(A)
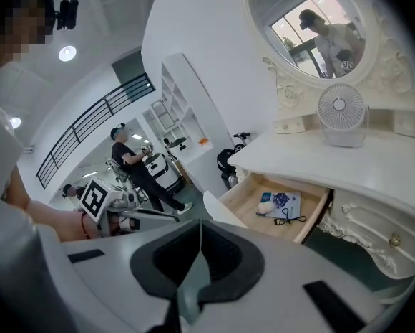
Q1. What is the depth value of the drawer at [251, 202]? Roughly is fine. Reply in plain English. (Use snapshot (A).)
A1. Depth: 0.4 m.

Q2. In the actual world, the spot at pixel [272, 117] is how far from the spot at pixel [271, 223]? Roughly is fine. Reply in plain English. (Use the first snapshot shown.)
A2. My estimate is 0.6 m.

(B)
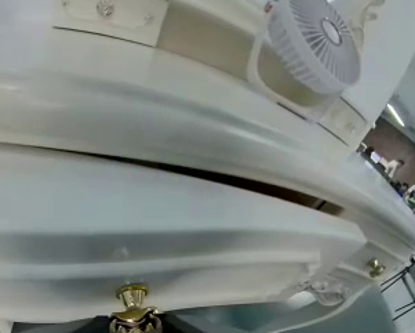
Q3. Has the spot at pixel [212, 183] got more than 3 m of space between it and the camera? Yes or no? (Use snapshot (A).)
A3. No

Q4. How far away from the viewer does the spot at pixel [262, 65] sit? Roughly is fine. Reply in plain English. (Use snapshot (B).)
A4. 0.3 m.

